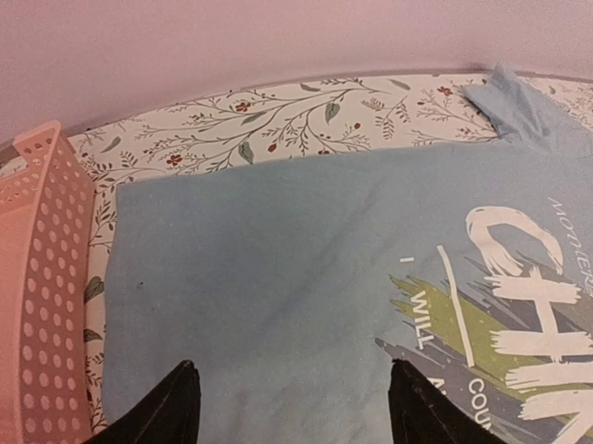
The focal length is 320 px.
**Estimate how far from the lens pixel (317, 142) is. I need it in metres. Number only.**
0.289

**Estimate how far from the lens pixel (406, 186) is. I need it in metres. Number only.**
0.259

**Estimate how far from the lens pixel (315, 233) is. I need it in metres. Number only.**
0.240

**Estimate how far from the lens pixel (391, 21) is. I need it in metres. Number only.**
0.307

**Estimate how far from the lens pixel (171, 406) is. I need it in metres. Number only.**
0.069

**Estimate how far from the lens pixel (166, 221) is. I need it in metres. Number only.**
0.251

